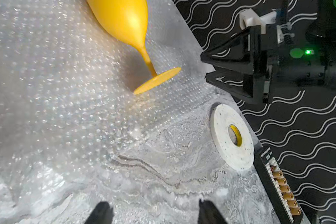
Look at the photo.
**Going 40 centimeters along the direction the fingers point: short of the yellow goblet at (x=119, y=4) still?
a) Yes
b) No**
b) No

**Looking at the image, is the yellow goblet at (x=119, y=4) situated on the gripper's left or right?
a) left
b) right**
a) left

